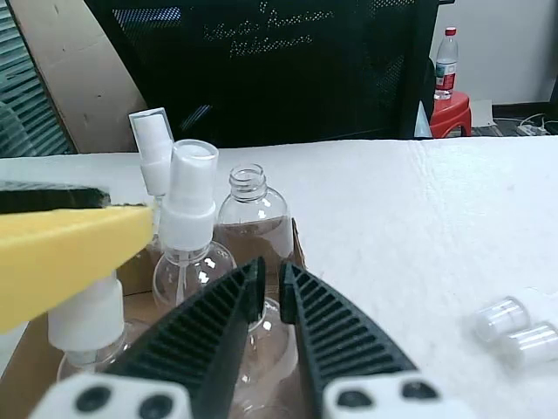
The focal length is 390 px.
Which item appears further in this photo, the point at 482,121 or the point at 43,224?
the point at 482,121

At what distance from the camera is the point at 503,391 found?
0.755ft

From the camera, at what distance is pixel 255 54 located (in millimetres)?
601

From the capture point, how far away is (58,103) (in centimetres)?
133.6

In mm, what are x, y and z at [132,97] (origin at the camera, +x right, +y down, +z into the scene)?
(-708, -517, 1810)

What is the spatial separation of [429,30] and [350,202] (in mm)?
310

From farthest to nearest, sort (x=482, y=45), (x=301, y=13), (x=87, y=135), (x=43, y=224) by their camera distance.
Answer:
(x=482, y=45) > (x=87, y=135) > (x=301, y=13) > (x=43, y=224)

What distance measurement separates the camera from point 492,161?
43.2cm

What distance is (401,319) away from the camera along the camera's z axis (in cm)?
27.7

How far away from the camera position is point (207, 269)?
0.187 m

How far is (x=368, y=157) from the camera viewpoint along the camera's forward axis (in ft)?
1.515

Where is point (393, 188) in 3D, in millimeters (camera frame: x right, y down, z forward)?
(111, -22, 405)

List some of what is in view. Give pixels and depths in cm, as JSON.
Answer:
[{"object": "loose spray tops", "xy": [514, 327], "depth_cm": 25.2}]

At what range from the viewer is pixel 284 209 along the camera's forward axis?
0.235 metres

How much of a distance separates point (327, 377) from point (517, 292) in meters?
0.256

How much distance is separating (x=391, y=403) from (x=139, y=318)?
255 millimetres

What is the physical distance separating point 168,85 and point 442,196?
0.486 meters

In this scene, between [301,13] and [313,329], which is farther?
[301,13]
